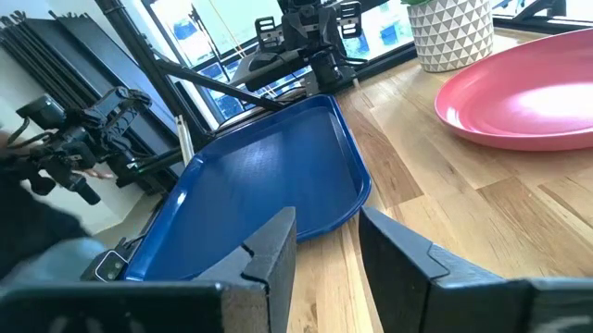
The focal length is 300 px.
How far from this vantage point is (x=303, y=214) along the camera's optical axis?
38.7cm

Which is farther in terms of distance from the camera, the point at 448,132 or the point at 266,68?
the point at 266,68

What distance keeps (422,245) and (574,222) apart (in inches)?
9.53

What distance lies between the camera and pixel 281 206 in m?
0.42

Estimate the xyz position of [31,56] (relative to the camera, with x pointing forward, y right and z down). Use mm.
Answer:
(2494, -2262, -930)

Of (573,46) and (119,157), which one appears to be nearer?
(573,46)

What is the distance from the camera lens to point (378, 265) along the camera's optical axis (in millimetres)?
86

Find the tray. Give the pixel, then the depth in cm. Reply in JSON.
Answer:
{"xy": [269, 194], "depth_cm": 46.3}

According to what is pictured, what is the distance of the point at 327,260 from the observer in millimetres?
307

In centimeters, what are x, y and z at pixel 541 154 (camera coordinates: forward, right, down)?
(30.0, 24.2, -1.3)

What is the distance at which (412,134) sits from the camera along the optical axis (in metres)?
0.43

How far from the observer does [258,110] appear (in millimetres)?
801

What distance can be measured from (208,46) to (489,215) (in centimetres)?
352.1

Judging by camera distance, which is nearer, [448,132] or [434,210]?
[434,210]

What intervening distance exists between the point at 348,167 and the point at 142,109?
798mm

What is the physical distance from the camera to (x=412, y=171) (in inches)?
14.37

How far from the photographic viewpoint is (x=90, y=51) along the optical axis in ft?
9.41
